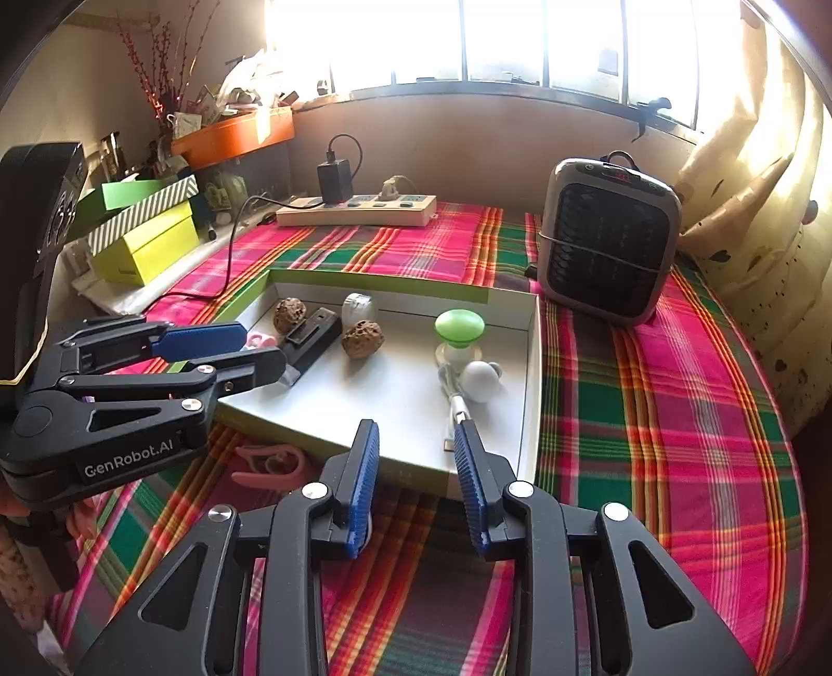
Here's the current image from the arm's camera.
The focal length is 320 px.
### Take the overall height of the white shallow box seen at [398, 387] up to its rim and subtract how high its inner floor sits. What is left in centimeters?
3.4

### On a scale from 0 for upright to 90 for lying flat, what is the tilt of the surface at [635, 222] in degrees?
6

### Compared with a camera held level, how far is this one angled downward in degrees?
41

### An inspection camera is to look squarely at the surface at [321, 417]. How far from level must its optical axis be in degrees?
89

